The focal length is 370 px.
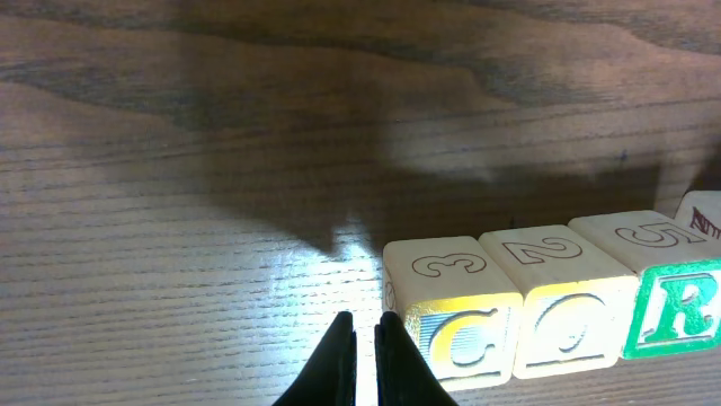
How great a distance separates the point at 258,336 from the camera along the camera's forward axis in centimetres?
12.0

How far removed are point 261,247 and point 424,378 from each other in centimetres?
6.4

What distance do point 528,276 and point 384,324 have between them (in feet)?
0.12

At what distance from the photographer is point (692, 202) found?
0.381 feet

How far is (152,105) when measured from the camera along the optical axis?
0.09 metres

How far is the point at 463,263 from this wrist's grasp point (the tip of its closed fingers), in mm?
33

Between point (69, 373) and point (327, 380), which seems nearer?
point (327, 380)

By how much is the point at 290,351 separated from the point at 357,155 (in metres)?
0.07

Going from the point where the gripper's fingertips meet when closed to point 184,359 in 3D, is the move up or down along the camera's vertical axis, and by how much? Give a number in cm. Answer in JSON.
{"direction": "down", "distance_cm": 1.8}

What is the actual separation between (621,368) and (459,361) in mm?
98

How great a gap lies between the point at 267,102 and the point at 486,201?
69mm

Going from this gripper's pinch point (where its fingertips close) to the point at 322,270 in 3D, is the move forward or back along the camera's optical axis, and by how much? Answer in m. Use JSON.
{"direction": "forward", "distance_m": 0.018}

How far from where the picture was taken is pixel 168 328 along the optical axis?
11.5 centimetres

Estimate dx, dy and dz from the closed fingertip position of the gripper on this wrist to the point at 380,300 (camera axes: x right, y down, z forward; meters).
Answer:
(0.007, -0.002, 0.024)

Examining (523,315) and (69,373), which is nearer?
(523,315)

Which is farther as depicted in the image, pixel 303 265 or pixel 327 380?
pixel 303 265

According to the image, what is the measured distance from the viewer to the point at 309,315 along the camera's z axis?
0.12 meters

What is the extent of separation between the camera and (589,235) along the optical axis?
107mm

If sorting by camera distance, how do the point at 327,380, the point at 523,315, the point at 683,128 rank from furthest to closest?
1. the point at 683,128
2. the point at 523,315
3. the point at 327,380

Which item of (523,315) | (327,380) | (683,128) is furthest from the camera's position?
(683,128)

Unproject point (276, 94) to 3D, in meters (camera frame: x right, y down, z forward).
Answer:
(-0.022, -0.028, 0.093)

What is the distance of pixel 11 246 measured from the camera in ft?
0.33

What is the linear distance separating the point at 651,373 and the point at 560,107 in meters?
0.12

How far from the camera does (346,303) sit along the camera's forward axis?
0.12 m

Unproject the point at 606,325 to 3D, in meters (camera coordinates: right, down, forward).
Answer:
(0.062, 0.031, 0.093)

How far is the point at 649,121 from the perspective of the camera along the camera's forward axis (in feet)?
0.35

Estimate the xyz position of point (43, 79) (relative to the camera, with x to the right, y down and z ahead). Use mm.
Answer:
(-76, -29, 86)
